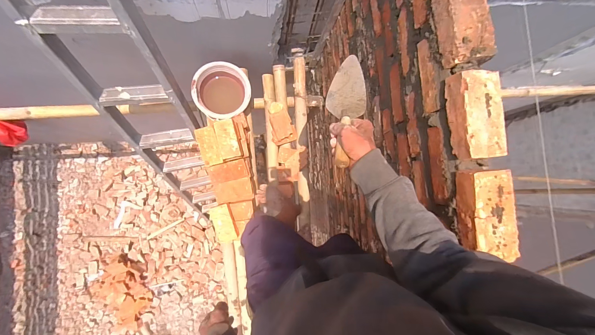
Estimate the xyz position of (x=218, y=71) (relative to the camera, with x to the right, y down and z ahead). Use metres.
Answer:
(-0.348, -0.424, 1.129)

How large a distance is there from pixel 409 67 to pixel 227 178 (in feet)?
2.707

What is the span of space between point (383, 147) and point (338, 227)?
22.88 inches

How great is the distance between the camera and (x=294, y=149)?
1.291m

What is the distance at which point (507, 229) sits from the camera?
43.0cm

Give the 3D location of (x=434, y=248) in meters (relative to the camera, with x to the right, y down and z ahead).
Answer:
(0.200, 0.119, 0.373)

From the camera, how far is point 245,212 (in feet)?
3.655

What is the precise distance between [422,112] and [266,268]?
1.623ft

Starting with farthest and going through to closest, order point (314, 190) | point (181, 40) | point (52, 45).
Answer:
point (314, 190), point (181, 40), point (52, 45)

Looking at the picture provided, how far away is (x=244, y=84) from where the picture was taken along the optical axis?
1184 millimetres

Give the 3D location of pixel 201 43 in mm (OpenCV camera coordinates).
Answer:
(-504, -648, 1335)

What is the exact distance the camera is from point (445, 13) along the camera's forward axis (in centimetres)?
45.5

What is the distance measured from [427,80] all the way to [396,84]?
0.129m

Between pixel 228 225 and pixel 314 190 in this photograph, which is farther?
pixel 314 190

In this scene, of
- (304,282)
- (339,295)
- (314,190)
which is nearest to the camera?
(339,295)

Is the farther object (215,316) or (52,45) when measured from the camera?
(52,45)

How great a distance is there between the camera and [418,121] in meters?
0.551

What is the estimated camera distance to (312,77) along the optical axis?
1.480 meters

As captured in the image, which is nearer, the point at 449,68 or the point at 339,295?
the point at 339,295

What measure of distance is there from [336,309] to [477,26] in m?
0.520

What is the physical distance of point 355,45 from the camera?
0.870 m

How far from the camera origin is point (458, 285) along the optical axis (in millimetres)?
312

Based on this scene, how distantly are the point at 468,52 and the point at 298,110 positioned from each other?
0.927 metres
